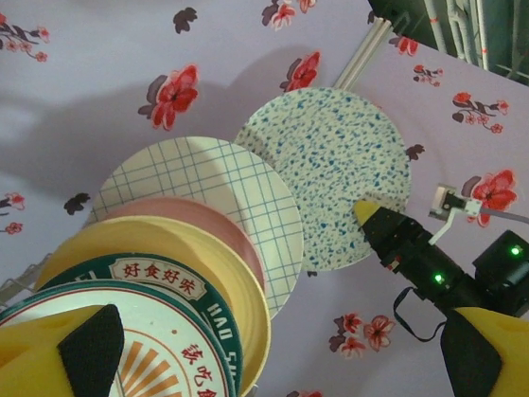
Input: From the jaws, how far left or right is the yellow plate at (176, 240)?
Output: Left 9.0 cm.
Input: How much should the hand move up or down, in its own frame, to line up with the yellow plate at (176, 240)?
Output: Down 12.0 cm.
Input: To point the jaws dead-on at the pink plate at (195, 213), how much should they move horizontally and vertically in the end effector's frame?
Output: Left 8.4 cm and down 12.3 cm.
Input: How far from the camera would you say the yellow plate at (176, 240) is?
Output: 31.2 cm.
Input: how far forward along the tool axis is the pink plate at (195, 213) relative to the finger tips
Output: 22.6 cm.
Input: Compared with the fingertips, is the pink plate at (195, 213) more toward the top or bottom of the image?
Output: Top.
